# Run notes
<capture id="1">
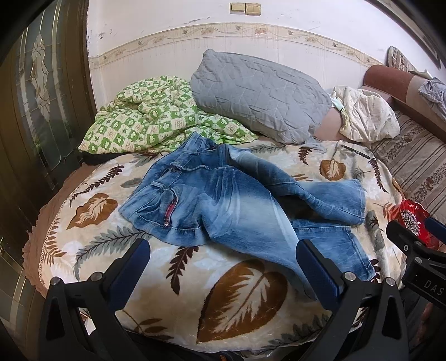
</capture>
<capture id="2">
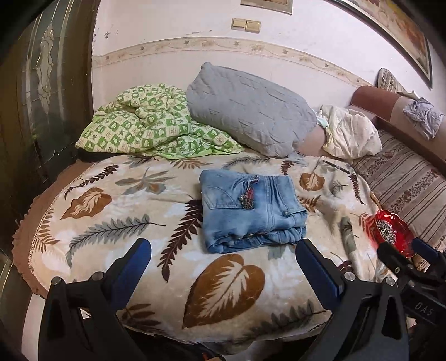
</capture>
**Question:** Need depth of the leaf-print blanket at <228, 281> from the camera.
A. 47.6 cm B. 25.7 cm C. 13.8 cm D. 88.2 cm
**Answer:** B. 25.7 cm

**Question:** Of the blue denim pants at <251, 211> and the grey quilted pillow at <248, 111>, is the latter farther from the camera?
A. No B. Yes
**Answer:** B. Yes

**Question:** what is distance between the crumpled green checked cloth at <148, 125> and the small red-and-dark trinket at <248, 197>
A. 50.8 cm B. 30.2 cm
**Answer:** A. 50.8 cm

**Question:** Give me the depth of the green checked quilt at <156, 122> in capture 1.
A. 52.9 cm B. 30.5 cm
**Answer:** A. 52.9 cm

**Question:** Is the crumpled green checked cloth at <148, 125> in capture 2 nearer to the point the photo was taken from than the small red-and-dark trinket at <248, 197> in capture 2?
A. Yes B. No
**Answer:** B. No

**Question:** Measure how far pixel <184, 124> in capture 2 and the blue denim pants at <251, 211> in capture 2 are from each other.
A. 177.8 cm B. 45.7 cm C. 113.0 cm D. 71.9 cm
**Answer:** B. 45.7 cm

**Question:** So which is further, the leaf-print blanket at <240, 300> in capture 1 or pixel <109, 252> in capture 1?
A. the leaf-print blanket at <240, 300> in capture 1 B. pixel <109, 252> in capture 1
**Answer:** B. pixel <109, 252> in capture 1

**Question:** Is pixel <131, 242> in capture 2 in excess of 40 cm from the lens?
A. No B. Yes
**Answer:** A. No

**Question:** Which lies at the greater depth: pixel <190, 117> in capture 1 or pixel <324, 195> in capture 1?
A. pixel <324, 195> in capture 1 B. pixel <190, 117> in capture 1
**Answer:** B. pixel <190, 117> in capture 1

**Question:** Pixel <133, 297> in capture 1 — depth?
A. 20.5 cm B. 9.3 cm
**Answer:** A. 20.5 cm

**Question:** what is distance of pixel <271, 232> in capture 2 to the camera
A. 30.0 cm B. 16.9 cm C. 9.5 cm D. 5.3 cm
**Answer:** A. 30.0 cm

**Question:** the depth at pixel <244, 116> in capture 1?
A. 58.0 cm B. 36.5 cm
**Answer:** A. 58.0 cm

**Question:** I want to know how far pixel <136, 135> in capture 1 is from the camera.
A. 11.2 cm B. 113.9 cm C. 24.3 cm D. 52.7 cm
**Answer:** D. 52.7 cm

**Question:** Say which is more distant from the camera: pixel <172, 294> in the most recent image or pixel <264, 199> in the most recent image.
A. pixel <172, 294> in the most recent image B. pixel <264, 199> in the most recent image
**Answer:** B. pixel <264, 199> in the most recent image

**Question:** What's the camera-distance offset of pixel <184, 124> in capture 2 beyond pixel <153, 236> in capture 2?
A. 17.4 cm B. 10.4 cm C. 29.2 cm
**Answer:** C. 29.2 cm

